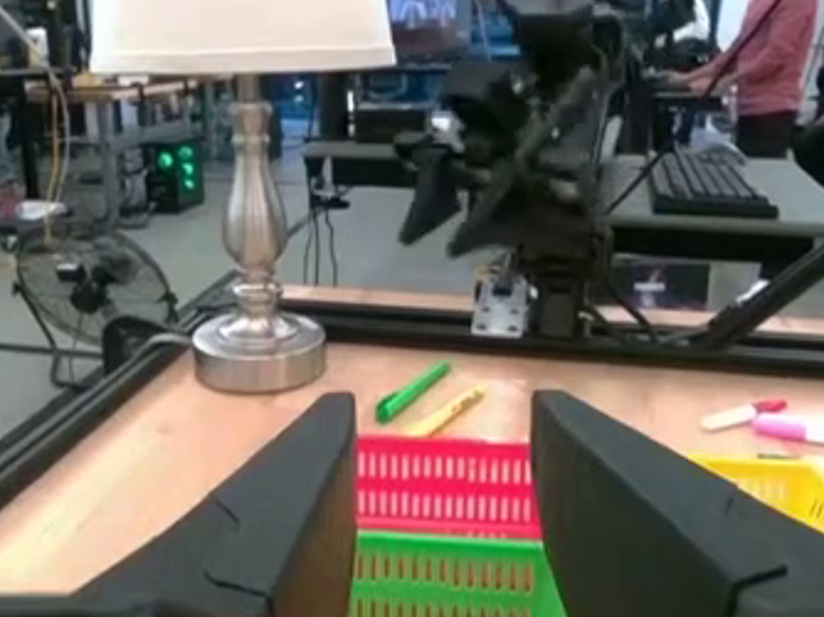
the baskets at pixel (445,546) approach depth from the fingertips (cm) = 23.7
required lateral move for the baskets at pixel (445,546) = right
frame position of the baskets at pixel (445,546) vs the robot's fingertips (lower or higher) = lower
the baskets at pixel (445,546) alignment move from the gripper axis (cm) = right: 3.2; down: 20.9
